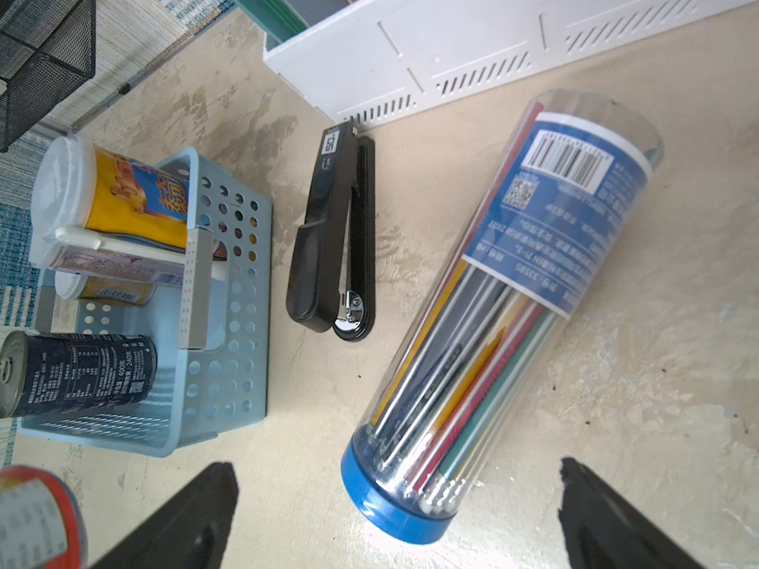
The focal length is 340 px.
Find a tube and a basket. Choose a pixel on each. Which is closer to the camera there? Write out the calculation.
Tube: at (494, 316), depth ≈ 16.1 cm
Basket: at (235, 327), depth ≈ 27.7 cm
Depths: 16.1 < 27.7
Closer to the camera: tube
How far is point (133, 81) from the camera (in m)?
0.567
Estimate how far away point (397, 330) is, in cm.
24.8
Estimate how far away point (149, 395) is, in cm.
39.1
